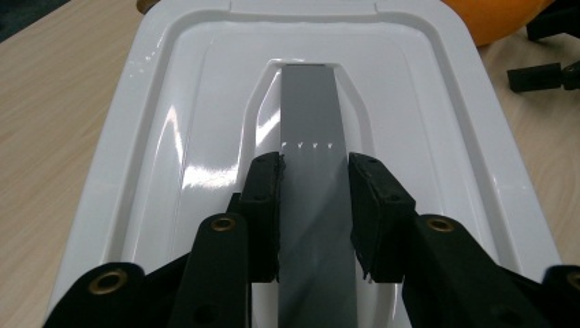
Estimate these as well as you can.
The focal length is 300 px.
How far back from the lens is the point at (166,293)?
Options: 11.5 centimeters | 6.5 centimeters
6.5 centimeters
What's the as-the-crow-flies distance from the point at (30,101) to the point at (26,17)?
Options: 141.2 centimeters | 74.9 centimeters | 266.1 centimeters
141.2 centimeters
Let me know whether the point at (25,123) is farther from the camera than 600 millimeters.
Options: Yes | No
No
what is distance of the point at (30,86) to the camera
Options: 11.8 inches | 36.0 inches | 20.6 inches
11.8 inches
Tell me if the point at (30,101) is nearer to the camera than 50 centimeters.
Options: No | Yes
Yes
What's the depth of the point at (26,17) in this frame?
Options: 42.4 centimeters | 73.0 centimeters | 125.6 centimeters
125.6 centimeters
